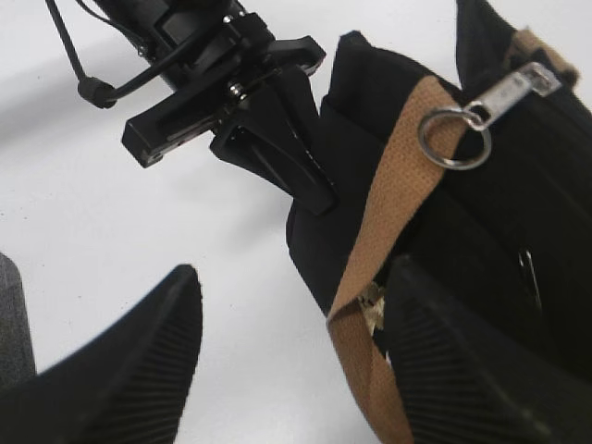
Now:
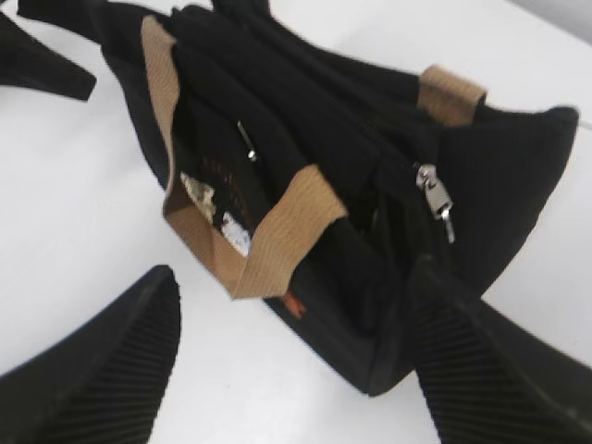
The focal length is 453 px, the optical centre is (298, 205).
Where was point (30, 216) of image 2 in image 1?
[134, 212]
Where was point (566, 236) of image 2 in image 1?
out of view
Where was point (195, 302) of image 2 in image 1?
[303, 376]
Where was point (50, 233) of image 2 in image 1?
[151, 238]
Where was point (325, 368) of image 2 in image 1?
out of view
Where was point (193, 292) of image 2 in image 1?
[303, 362]
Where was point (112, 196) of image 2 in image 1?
[228, 215]
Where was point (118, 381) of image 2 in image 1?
on the gripper
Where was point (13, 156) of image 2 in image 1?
hidden
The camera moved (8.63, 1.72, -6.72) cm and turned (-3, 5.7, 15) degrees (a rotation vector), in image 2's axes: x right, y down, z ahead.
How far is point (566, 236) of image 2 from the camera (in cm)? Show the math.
Same point in image 1: out of view, so can't triangulate
Estimated depth: about 34.8 cm
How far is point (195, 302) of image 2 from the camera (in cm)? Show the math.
Same point in image 1: (303, 376)
Lens distortion: small
Corrected for the turn = (303, 376) rotated by (3, -5.7, -15) degrees = (299, 348)
Disparity in x = 299 - 195 = 104 px
Pixels from centre = 299 - 298 = 1 px
Depth = (focal length * move right - pixels from centre * move ahead) / disparity = (453 * 8.63 - 1 * (-6.72)) / 104 = (3909.39 - (-6.72)) / 104 = 3916.11 / 104 = 37.7 cm
